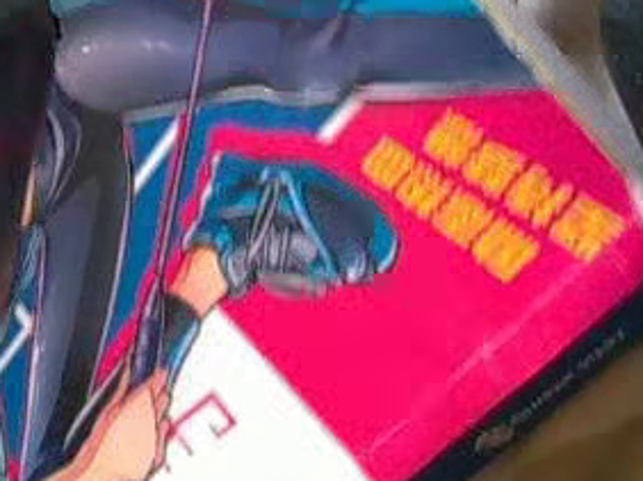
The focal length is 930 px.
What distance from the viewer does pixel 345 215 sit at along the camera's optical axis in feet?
0.416

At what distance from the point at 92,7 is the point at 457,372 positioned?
0.103 m

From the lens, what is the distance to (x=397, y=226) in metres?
0.121

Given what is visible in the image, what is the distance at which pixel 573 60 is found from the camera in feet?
0.359

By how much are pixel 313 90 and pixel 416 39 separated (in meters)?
0.019

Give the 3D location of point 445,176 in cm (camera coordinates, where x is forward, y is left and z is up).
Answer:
(11.6, -1.6, 0.8)

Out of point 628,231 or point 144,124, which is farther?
point 144,124

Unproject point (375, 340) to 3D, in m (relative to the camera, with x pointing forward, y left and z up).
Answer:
(0.122, -0.007, -0.013)

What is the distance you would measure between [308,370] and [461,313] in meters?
0.026

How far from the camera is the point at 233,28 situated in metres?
0.146

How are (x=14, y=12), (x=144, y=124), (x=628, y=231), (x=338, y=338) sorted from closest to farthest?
(x=14, y=12), (x=628, y=231), (x=338, y=338), (x=144, y=124)

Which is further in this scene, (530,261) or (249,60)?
(249,60)

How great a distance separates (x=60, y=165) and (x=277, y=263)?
0.060 m

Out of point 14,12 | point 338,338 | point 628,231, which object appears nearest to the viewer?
point 14,12

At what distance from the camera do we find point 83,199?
167mm

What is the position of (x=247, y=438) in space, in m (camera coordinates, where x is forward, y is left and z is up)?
(0.136, 0.011, -0.028)

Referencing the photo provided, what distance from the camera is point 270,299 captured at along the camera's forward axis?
13.5 cm

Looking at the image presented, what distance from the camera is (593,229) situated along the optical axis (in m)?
0.102

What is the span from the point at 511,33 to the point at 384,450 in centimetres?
5.5

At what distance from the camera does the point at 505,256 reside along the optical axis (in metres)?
0.110

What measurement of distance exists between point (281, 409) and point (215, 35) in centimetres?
6.1

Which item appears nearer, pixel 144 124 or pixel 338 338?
pixel 338 338

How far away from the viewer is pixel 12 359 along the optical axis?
17.5 centimetres
